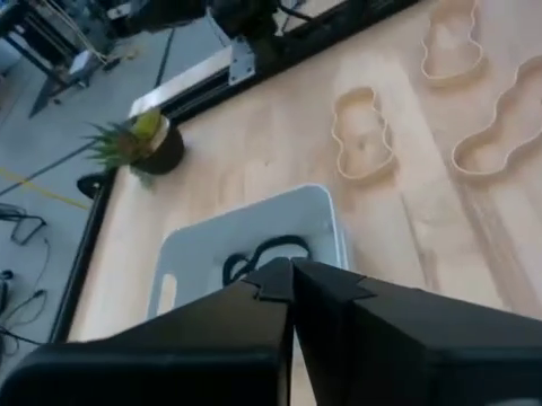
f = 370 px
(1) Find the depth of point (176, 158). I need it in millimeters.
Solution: Roughly 597 mm.
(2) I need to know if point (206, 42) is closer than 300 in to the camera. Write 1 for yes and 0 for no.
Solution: 1
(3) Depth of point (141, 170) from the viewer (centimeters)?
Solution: Roughly 59.6 cm.
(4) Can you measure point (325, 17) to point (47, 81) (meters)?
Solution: Roughly 5.644 m.
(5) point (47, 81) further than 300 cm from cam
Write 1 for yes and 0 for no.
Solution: 1
